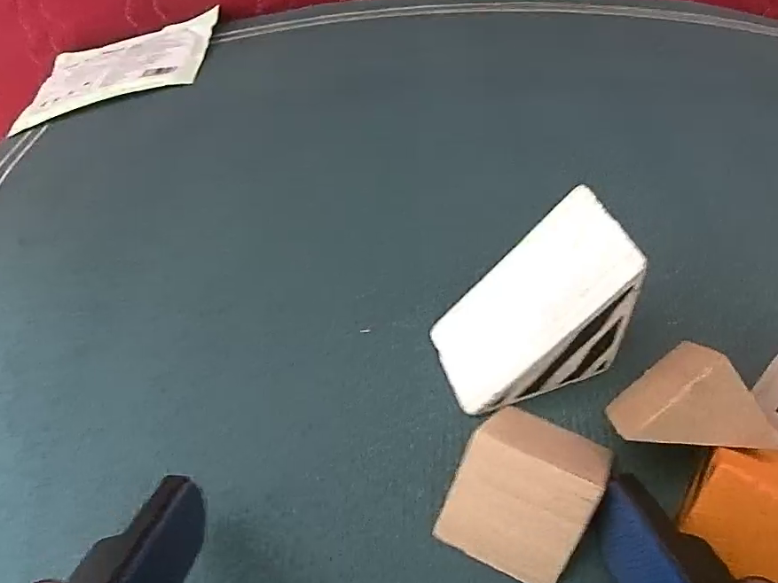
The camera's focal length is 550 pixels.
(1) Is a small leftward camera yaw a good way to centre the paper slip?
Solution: Yes.
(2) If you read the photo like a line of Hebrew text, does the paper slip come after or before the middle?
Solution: After.
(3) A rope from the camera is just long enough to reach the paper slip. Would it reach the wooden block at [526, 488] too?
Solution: Yes.
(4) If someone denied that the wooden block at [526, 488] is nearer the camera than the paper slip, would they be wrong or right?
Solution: Wrong.
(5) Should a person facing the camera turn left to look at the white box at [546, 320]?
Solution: Yes.
